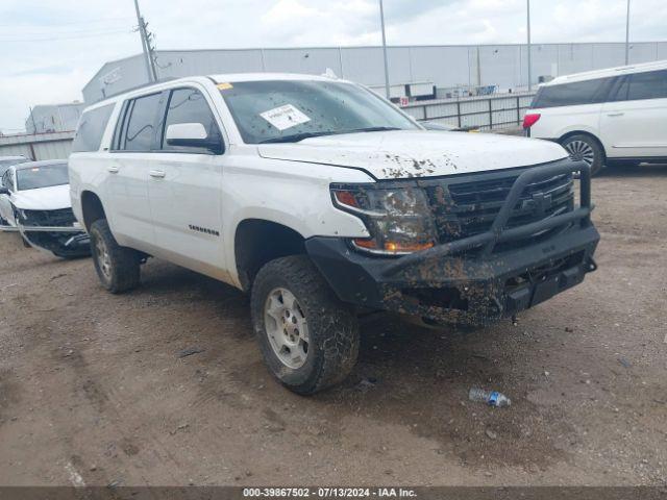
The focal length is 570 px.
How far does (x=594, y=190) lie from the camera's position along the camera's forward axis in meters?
9.59

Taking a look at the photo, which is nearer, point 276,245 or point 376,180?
point 376,180

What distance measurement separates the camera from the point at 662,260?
18.2 ft

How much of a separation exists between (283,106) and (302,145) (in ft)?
2.41

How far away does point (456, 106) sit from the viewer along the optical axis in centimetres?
2203

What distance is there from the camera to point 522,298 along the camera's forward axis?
2.93m

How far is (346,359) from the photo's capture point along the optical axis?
318 centimetres

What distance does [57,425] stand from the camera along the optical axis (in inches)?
133

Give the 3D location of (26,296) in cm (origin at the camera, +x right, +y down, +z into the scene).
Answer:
(-347, 52, 646)

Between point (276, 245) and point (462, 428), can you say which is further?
point (276, 245)

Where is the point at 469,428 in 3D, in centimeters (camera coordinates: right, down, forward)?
(72, 94, 302)

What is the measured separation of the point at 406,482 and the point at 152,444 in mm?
1396

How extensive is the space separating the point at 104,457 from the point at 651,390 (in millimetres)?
3028

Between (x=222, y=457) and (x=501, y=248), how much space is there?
1793 mm

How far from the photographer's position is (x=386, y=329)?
4.41 metres

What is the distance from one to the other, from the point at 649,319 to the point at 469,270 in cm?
225

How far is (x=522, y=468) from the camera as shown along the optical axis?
2.66m

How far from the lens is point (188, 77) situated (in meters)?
4.44

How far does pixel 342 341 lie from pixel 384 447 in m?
0.59

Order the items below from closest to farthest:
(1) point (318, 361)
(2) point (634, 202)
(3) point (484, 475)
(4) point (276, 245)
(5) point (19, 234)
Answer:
(3) point (484, 475) < (1) point (318, 361) < (4) point (276, 245) < (2) point (634, 202) < (5) point (19, 234)

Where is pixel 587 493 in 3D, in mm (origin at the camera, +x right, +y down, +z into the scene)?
(1098, 1053, 2471)

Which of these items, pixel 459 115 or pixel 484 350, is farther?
pixel 459 115

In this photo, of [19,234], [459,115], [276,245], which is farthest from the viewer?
[459,115]
